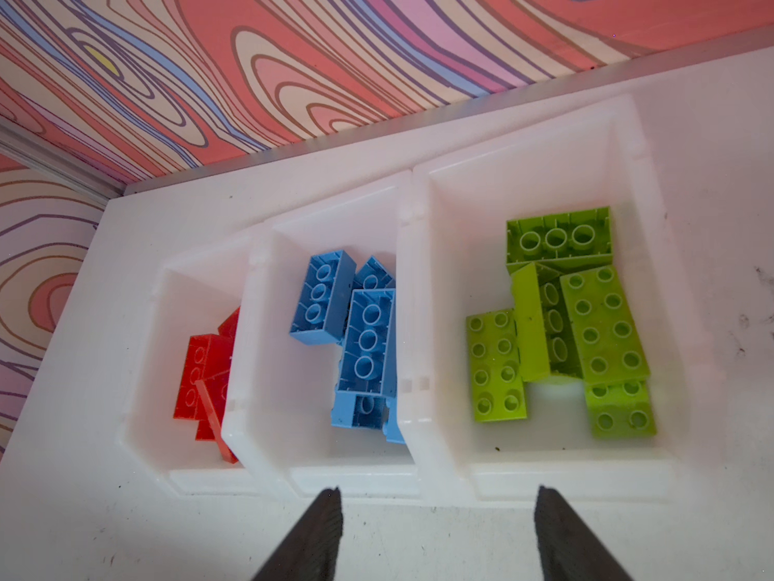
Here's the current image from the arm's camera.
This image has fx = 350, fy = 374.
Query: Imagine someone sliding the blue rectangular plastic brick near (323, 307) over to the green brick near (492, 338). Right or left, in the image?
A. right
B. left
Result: A
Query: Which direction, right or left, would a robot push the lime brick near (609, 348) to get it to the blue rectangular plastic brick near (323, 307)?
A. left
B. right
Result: A
